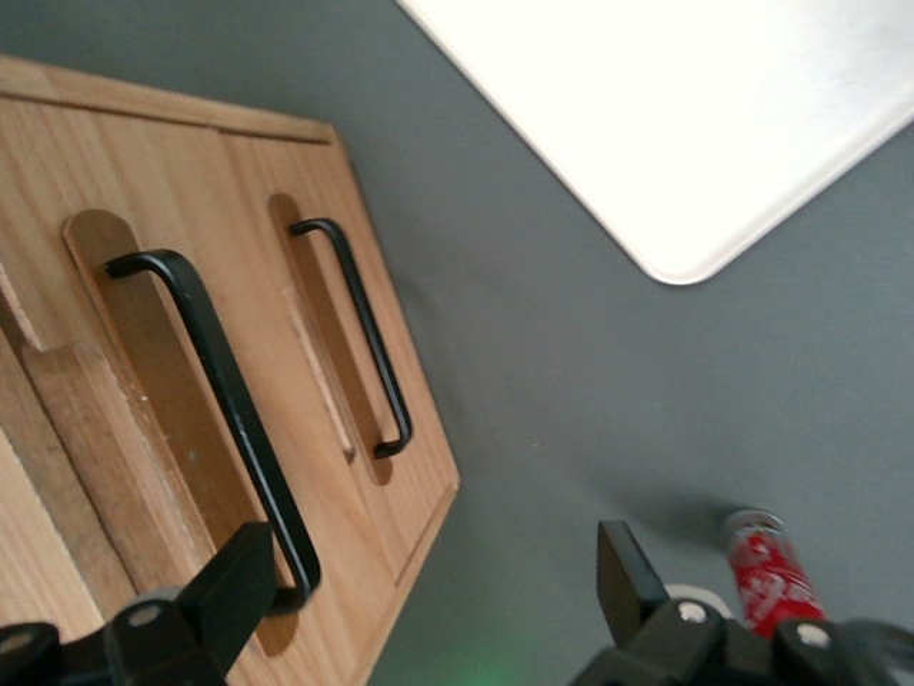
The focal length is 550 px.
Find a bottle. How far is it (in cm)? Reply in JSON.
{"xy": [771, 579], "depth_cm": 39.7}
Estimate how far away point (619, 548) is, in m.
0.121
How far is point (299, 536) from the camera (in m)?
0.243
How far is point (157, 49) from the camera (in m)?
0.484
